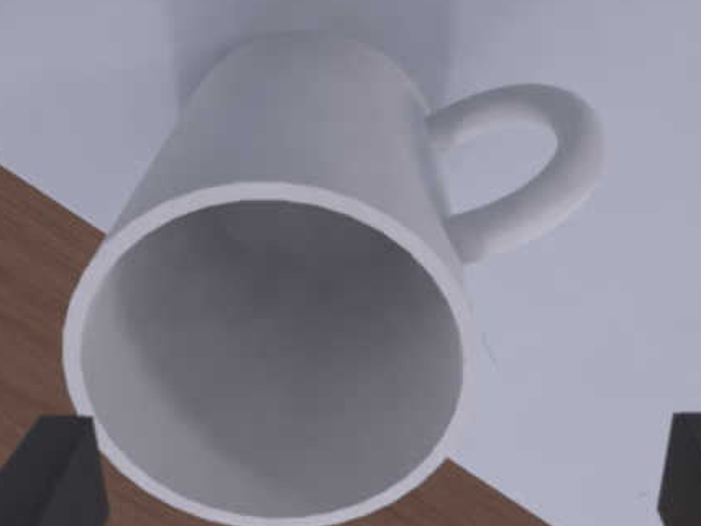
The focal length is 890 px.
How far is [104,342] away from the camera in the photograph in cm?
17.3

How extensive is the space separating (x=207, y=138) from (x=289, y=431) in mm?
69

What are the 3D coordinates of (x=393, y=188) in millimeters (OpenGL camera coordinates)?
(8, 13, -157)

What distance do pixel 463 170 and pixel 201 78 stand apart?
0.079 m

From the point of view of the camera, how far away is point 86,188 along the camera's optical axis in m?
0.263

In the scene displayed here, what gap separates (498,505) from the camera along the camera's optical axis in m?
1.473

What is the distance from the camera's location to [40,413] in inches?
55.08

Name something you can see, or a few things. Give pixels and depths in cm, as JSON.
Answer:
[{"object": "mug", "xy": [301, 303], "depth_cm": 25.0}]

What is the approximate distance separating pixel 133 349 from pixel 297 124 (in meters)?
0.059

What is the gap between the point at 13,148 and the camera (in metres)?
0.258

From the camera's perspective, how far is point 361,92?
198 mm

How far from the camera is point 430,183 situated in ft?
0.593

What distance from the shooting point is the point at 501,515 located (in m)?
1.482

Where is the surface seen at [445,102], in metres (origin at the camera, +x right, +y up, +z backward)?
(0.027, 0.045, -0.249)

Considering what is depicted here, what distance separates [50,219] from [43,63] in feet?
3.461
